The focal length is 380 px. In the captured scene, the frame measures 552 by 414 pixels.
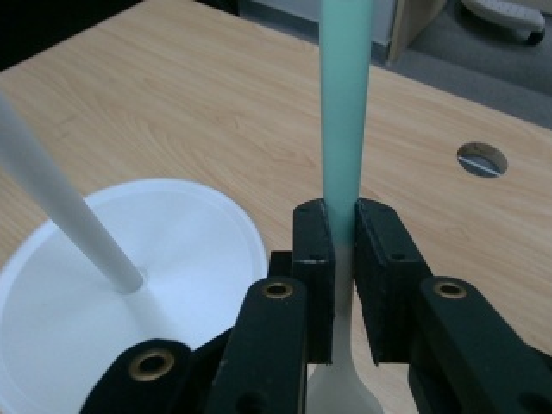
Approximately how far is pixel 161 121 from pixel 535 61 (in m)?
1.534

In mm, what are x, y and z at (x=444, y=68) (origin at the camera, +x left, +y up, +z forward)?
(-635, 524, 1360)

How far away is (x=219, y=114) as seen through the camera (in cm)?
41.8

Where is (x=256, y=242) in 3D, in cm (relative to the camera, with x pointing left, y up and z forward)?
(1.5, -2.9, 30.5)

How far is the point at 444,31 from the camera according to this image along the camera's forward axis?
150.5cm

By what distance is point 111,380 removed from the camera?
0.182 ft

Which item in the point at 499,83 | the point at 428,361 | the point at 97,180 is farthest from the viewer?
the point at 499,83

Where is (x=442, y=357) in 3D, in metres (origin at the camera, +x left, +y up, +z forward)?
(-0.027, -0.024, 0.058)

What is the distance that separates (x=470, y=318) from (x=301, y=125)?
35.7 centimetres

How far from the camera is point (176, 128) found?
1.342ft

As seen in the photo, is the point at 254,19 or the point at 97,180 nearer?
the point at 97,180

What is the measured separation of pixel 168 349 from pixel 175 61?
19.13 inches

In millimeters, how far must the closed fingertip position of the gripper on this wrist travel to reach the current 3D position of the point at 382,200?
237

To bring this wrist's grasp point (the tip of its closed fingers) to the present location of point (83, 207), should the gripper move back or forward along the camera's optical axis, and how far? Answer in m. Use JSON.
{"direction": "forward", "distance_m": 0.103}

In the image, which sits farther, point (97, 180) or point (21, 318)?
point (97, 180)

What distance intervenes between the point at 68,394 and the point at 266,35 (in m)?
0.458

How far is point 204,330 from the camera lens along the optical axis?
0.267 metres

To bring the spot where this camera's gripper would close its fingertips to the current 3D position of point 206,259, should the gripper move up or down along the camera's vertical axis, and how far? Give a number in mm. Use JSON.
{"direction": "down", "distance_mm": 33}

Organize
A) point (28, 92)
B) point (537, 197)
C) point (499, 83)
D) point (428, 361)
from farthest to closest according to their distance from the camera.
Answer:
point (499, 83) > point (28, 92) > point (537, 197) > point (428, 361)

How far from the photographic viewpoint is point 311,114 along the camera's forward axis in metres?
0.410

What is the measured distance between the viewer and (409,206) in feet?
1.077

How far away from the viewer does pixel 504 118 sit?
387mm

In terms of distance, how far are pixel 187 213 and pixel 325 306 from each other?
0.869 feet

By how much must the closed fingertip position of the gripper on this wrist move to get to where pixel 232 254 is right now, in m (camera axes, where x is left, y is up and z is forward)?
(0.053, -0.029, 0.189)

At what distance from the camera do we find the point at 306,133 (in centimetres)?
39.3

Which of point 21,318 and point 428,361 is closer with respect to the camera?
point 428,361

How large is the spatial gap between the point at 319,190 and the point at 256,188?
0.059m
